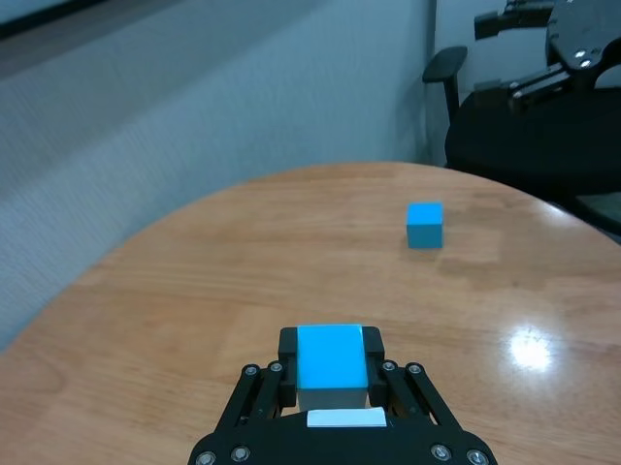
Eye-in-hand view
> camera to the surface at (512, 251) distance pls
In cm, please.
32.1
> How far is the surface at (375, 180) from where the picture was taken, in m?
0.448
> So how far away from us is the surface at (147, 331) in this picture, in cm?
36.0
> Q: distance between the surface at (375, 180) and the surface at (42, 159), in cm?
36.5
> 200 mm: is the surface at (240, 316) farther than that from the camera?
yes
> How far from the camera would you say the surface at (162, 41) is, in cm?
48.4
